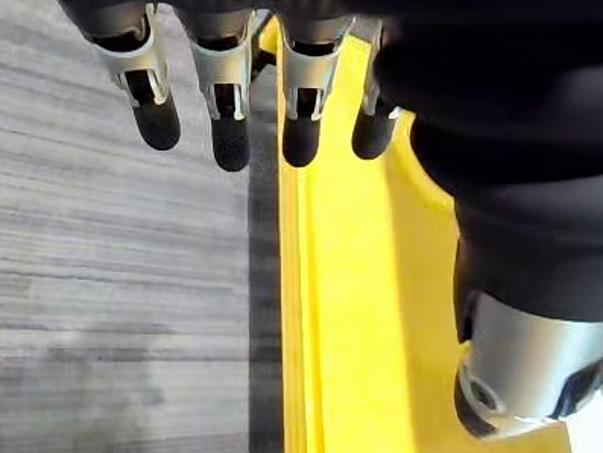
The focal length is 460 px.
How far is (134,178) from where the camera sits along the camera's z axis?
0.661 m

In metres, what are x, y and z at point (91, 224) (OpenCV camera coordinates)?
(-0.276, -0.003, 0.620)

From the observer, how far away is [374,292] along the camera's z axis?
523 mm

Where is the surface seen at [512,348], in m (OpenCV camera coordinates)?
(0.054, 0.031, 0.115)

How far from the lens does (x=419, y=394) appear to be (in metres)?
0.513

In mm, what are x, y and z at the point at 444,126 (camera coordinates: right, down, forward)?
(25, -17, 79)

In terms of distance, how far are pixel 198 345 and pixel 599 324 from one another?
59.7cm

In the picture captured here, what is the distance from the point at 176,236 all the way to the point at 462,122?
2.063 ft

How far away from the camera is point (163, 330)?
0.626 metres

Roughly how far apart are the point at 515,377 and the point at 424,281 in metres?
0.457

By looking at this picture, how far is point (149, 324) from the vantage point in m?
0.620

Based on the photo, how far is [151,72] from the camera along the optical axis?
0.427 feet

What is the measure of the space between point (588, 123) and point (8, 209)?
655mm

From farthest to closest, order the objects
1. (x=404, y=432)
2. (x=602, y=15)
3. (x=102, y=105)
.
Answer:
1. (x=102, y=105)
2. (x=404, y=432)
3. (x=602, y=15)

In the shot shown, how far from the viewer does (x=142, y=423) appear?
23.11 inches

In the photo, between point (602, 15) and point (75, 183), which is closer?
point (602, 15)

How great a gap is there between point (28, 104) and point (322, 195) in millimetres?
413

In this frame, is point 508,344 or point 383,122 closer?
point 508,344

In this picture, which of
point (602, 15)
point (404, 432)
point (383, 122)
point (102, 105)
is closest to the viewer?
point (602, 15)

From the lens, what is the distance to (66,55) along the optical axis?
2.168 feet

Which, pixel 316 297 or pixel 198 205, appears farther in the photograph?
pixel 198 205

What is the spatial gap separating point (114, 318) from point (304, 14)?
59.5 cm

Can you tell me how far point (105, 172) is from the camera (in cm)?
64.5
